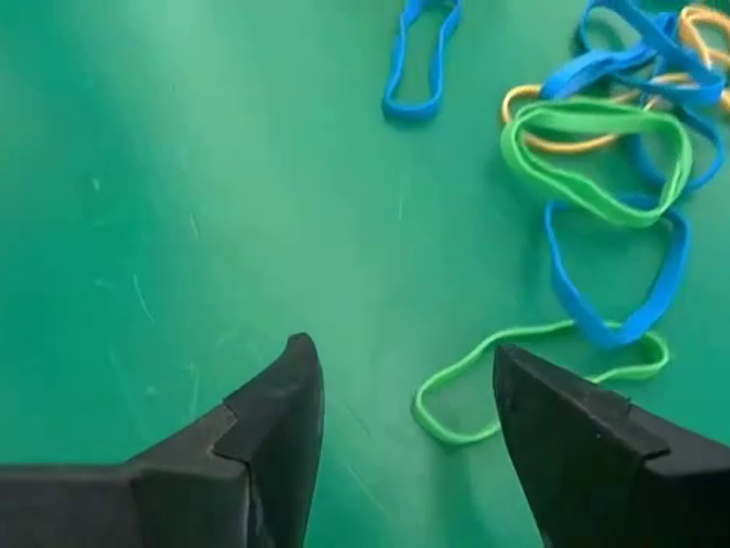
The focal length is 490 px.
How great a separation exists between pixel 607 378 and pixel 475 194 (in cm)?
7.5

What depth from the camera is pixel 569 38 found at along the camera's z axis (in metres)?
0.219

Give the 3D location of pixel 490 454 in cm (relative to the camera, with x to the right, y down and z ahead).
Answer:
(3.5, 5.0, 13.8)

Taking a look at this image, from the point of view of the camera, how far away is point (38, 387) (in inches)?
5.56

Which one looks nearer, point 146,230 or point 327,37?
point 146,230

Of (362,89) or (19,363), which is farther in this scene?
(362,89)

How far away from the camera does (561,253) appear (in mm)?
168

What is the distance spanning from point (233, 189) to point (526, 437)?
129 mm

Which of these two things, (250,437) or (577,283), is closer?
(250,437)

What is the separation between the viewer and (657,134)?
18.2 cm

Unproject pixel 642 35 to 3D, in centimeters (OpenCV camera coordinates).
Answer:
(11.9, -10.2, 21.1)

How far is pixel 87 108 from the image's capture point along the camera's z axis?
0.189 m

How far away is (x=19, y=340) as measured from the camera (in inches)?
5.80

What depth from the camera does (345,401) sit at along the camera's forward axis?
0.468 feet

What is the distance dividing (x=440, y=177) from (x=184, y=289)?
9.7 centimetres

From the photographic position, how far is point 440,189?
0.178 m

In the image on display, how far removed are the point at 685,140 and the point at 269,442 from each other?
17.4 cm

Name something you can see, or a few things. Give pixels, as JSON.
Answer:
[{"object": "single green band", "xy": [481, 347]}, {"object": "blue band", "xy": [423, 61]}]
